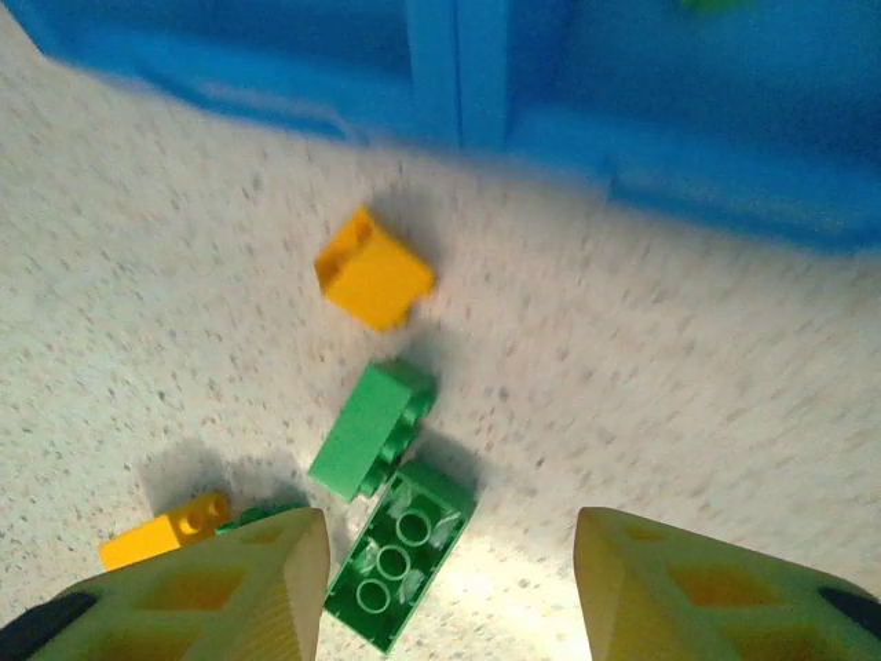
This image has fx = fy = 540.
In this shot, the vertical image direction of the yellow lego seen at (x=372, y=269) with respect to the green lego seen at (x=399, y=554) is up.
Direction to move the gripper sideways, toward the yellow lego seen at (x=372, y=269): left.
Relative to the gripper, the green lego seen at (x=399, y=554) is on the left.
